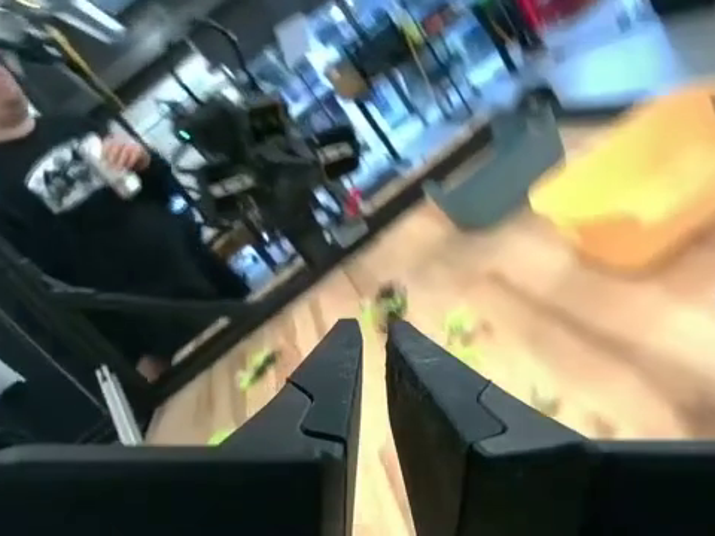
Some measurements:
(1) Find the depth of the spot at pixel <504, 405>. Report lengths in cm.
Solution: 6.9cm, roughly.
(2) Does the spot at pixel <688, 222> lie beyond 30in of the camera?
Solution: No
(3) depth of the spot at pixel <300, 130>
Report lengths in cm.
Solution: Roughly 53.3cm from the viewpoint.
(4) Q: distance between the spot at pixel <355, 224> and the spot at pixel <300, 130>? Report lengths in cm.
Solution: ~23.3cm
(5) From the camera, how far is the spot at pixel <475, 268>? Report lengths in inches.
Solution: Approximately 18.3in.
